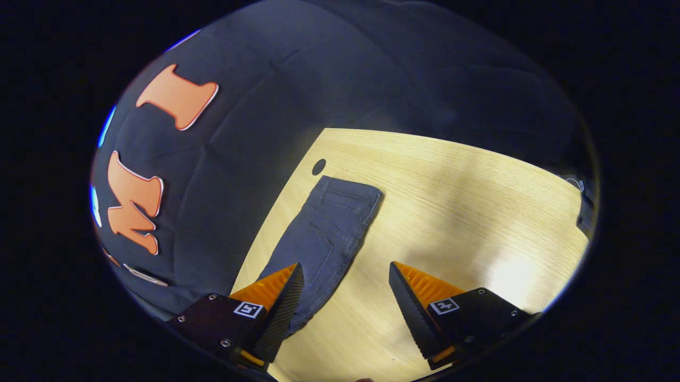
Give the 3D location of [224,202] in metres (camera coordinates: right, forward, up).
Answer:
(-0.348, 0.424, -0.025)

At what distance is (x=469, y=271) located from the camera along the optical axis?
12.7cm

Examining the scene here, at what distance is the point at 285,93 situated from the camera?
0.392 metres

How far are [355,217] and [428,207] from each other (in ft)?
0.375

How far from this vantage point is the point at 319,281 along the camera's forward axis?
9.39 inches

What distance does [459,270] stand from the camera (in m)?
0.136

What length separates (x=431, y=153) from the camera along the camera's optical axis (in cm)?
23.3

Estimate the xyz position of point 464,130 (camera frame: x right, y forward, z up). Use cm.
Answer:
(50.1, 50.6, 30.1)

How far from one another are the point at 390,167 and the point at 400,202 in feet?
0.270

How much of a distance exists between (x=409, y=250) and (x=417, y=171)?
13.3 cm

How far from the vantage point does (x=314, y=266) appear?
0.264m

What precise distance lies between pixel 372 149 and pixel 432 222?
0.704 feet

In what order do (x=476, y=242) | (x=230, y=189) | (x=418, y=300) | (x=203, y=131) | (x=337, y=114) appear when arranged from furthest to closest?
(x=337, y=114) > (x=230, y=189) > (x=203, y=131) > (x=476, y=242) > (x=418, y=300)

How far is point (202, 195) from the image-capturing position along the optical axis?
0.365 meters

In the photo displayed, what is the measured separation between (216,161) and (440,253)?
526mm

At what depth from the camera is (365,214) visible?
0.254 m

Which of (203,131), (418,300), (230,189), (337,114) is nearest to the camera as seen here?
(418,300)

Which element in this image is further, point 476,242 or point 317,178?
point 317,178

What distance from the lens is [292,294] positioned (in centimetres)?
9.9

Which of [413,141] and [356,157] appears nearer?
[413,141]

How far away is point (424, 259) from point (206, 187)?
528 mm

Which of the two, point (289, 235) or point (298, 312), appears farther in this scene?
point (289, 235)

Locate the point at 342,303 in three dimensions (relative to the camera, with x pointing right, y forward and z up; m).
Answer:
(0.002, 0.215, -0.191)
